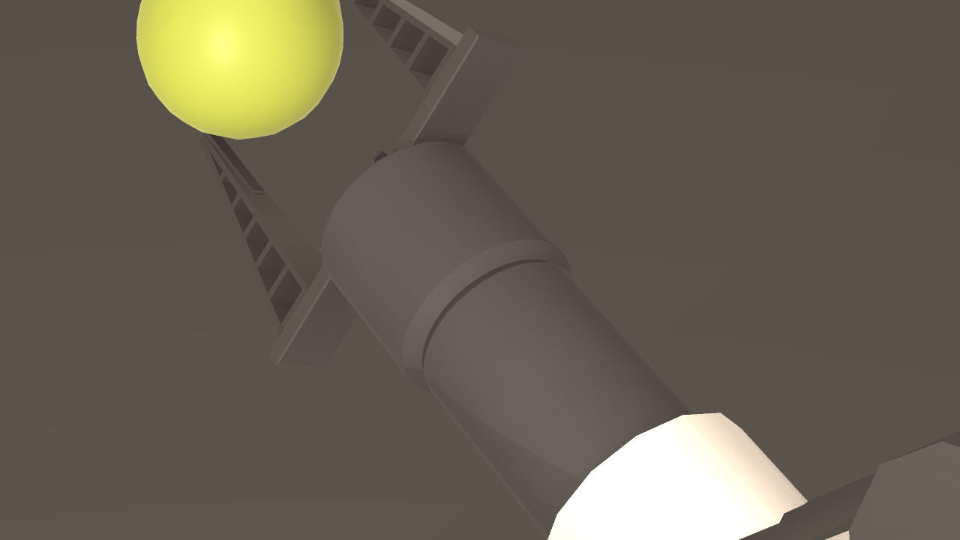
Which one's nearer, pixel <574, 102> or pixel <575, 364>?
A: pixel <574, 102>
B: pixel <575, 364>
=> B
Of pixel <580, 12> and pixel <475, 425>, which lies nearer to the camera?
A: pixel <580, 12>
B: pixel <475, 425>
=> B
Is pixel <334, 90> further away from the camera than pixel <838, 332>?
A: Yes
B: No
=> A
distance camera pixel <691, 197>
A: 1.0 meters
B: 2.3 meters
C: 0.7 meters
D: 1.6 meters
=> B
